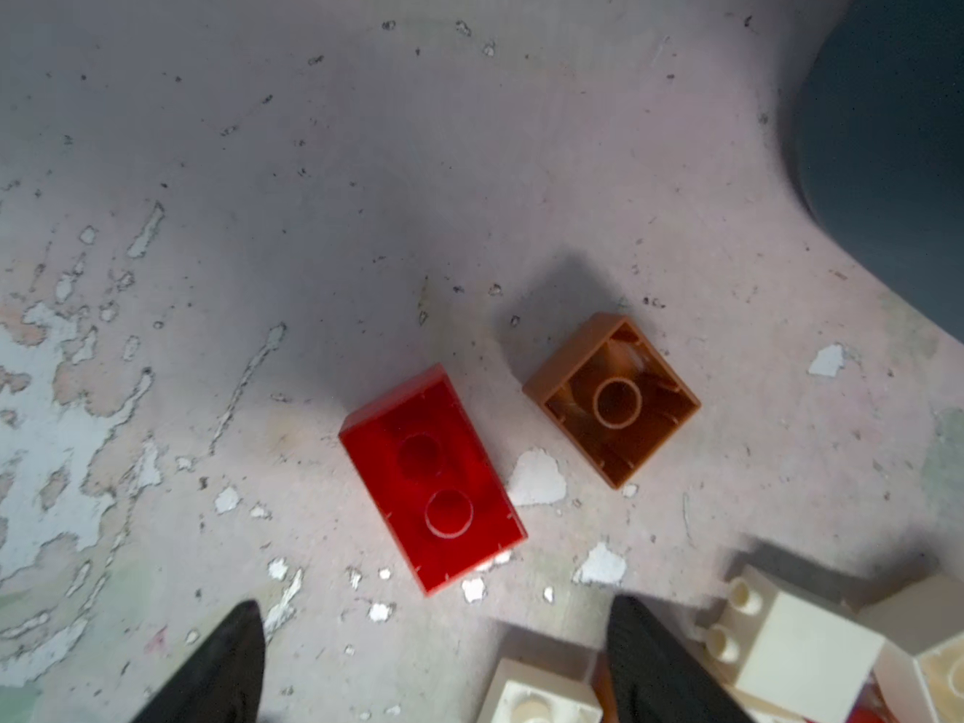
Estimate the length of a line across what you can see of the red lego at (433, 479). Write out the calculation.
Physical size: about 3.2 cm
Edges: (378, 510), (486, 451)
Size in the image = sqrt((486 - 378)^2 + (510 - 451)^2) = 123 px
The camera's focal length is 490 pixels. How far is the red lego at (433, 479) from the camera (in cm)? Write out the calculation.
Depth = focal length * physical size / size in the image = 490 * 3.2 / 123 = 12.7 cm
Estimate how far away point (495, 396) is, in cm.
15.2
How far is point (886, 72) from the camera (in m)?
0.11
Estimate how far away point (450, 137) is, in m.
0.14
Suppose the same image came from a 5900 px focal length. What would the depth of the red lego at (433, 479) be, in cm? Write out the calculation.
Depth = focal length * physical size / size in the image = 5900 * 3.2 / 123 = 153.5 cm
